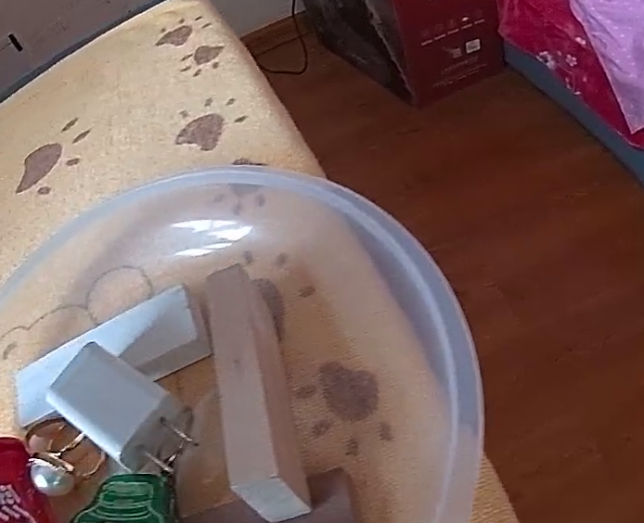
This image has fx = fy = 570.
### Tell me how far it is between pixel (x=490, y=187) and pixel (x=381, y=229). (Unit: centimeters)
They're about 104.2 cm apart.

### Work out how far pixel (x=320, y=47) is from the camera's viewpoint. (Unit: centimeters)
166.4 cm from the camera.

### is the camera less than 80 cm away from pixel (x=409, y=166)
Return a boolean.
false

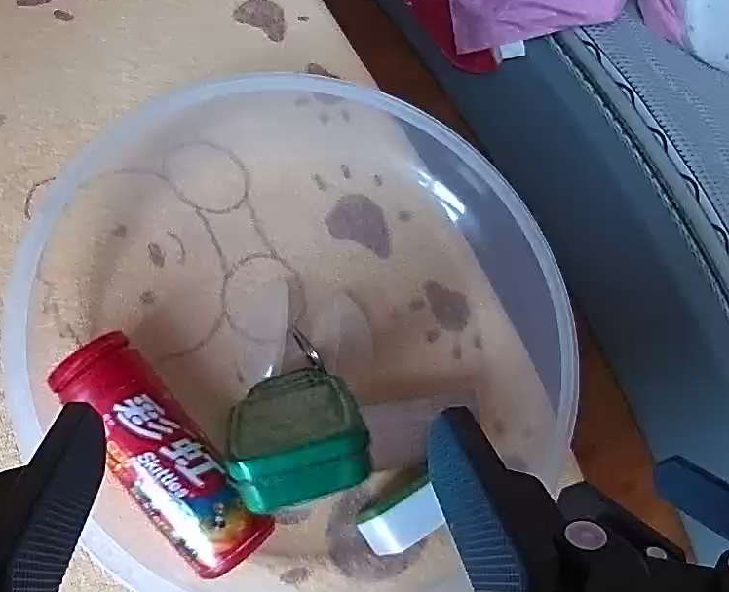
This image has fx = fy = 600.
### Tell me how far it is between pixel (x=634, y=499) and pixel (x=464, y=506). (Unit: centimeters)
They're about 117.7 cm apart.

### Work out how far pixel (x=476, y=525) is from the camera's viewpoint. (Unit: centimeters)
9.2 cm from the camera.

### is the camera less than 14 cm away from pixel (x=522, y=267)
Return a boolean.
false

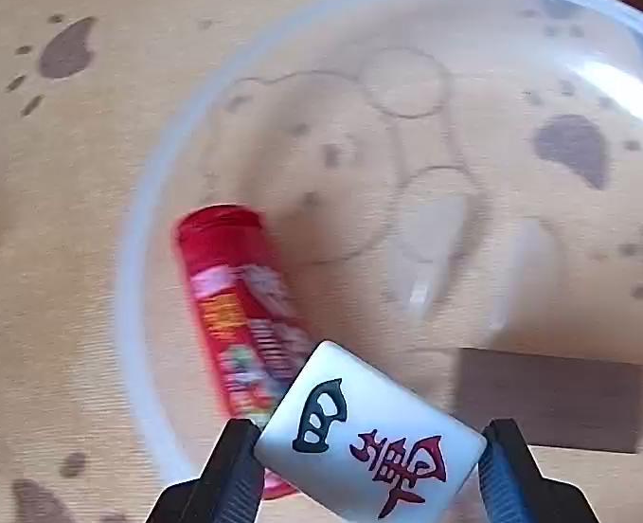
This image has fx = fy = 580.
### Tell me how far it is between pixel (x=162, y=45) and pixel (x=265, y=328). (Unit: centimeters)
They're about 16.8 cm apart.

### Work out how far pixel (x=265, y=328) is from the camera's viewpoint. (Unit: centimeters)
17.0 cm from the camera.

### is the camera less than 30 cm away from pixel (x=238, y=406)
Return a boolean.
true

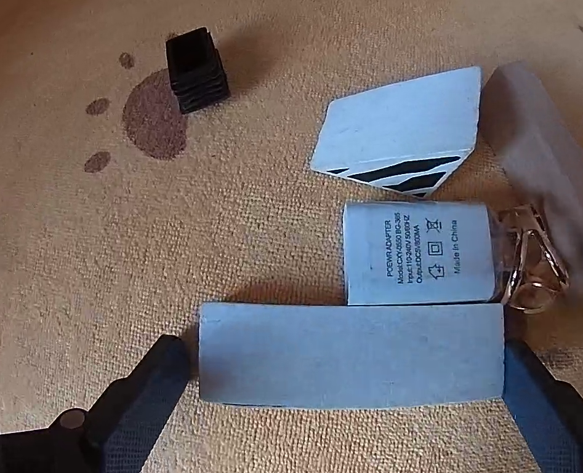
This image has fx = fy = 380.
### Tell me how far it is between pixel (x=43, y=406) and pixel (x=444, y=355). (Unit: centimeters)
They're about 14.8 cm apart.

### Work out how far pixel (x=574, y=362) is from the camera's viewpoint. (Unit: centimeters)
10.6 cm from the camera.

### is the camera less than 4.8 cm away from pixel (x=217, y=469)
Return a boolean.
false

